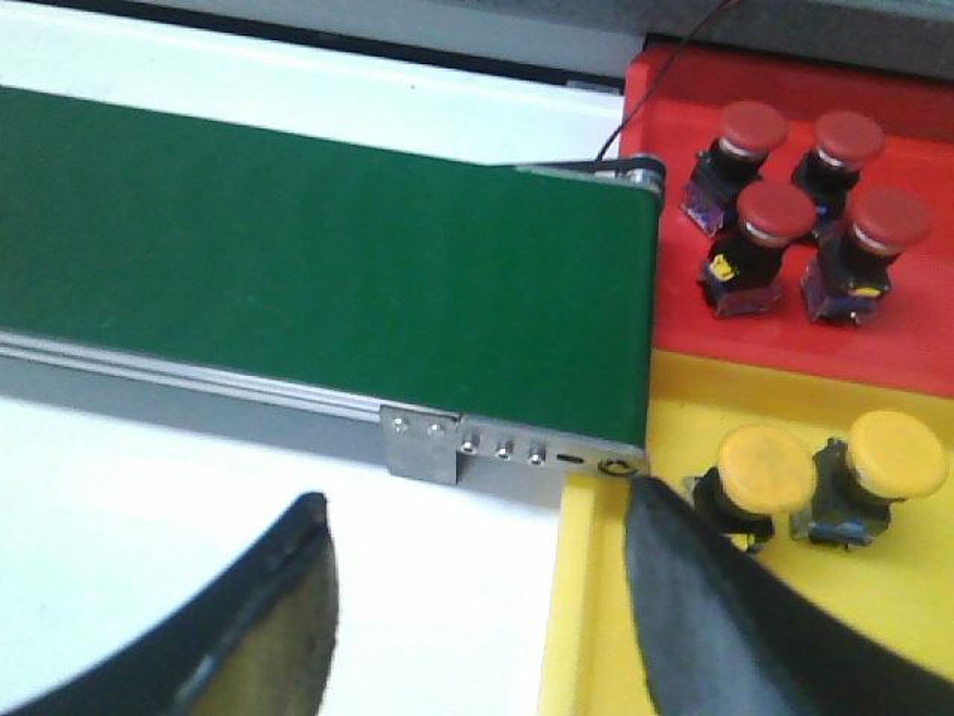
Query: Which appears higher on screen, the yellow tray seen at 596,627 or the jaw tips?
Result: the jaw tips
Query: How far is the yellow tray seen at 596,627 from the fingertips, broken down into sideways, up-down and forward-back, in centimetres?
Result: 5.0 to the right; 16.0 down; 16.2 forward
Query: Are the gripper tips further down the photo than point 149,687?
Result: no
